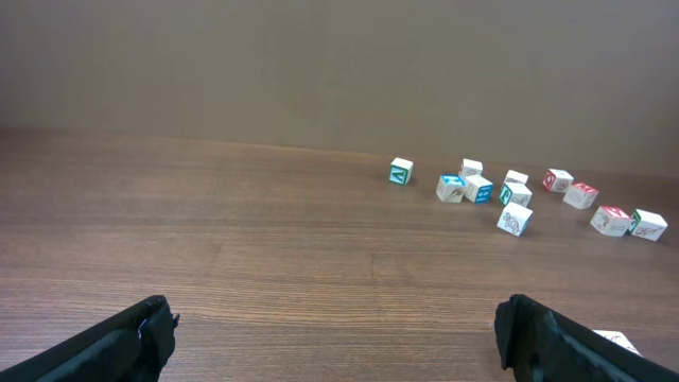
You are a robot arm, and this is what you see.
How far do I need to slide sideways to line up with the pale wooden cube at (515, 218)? Right: 0.226 m.
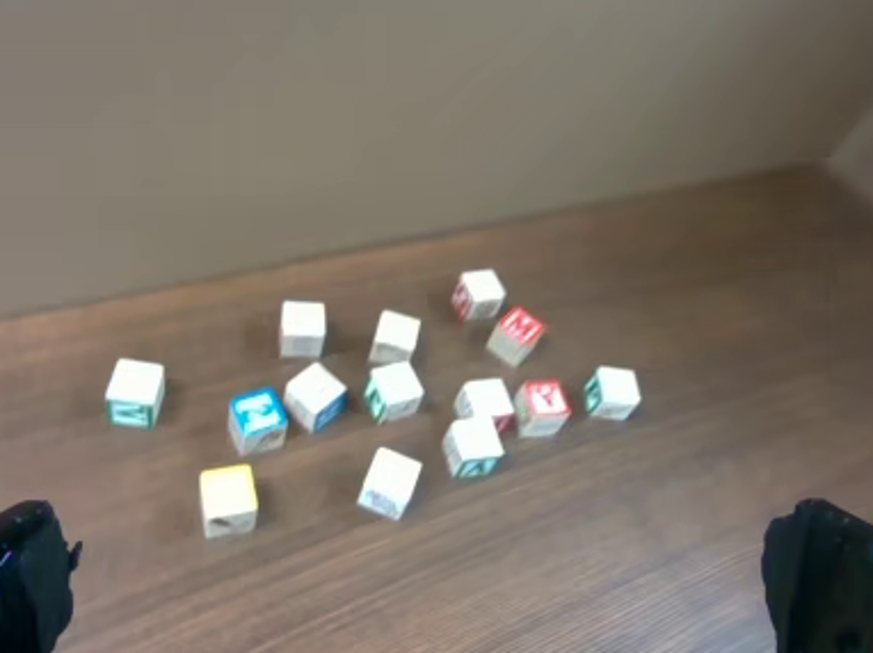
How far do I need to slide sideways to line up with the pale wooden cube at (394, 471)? Left: 0.023 m.
